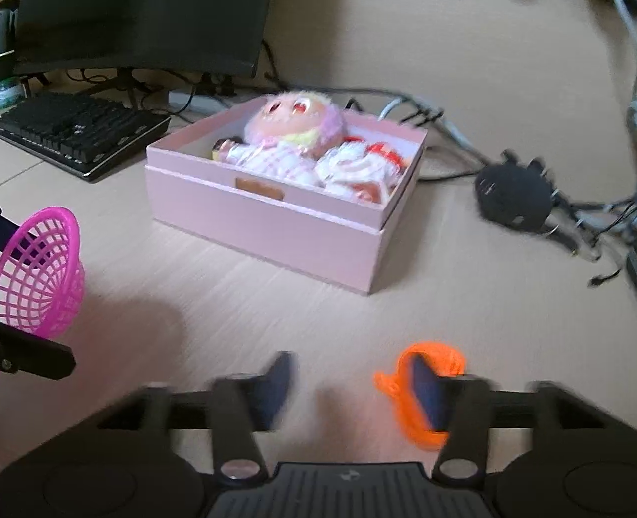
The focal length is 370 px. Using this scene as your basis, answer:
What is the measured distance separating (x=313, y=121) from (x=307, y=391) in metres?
0.22

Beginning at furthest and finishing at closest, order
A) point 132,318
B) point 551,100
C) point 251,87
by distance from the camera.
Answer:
point 251,87 > point 551,100 > point 132,318

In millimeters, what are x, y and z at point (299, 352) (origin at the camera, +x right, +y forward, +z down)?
(-12, 214, 55)

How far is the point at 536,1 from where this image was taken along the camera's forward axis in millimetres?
309

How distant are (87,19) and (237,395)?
69.1 cm

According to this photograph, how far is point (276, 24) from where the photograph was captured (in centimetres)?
48.0

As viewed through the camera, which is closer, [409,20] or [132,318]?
[132,318]

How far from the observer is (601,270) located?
32.3cm

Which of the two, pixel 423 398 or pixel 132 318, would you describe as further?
pixel 132 318

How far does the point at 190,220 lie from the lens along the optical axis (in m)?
0.28

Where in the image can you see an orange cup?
[439,354]

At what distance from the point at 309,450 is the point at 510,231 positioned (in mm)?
310

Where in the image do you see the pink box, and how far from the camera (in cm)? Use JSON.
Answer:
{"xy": [265, 225], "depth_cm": 25.6}

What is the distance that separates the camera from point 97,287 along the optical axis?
234 mm

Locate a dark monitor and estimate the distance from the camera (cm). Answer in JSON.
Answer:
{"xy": [146, 1], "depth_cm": 39.6}

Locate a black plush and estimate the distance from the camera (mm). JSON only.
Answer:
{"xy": [514, 195], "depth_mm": 338}

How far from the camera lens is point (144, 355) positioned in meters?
0.20

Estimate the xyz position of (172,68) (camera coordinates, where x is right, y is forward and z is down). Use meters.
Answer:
(-0.207, 0.438, -0.264)

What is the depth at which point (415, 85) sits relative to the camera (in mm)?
445

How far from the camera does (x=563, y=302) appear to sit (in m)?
0.27

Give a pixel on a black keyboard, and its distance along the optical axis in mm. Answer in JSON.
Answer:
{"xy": [81, 135], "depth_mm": 367}

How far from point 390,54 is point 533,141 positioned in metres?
0.22
